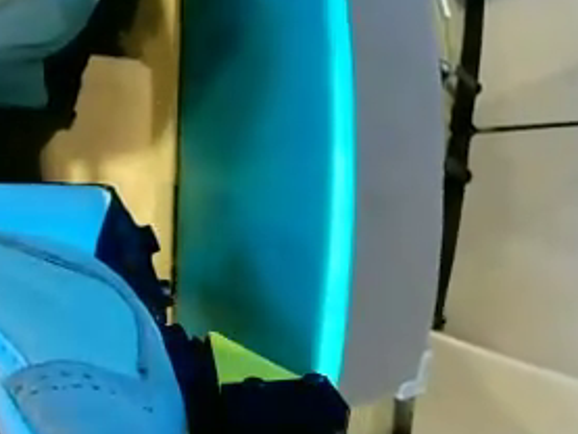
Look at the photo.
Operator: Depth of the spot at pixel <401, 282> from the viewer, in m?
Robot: 0.351 m
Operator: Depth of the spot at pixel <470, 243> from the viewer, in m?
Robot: 1.397 m
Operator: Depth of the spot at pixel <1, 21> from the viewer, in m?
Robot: 0.111 m
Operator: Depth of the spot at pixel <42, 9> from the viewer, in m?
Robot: 0.116 m
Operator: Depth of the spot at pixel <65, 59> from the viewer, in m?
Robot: 0.199 m
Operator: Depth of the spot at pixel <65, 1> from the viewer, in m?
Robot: 0.121 m
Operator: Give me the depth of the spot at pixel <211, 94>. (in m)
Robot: 0.199 m
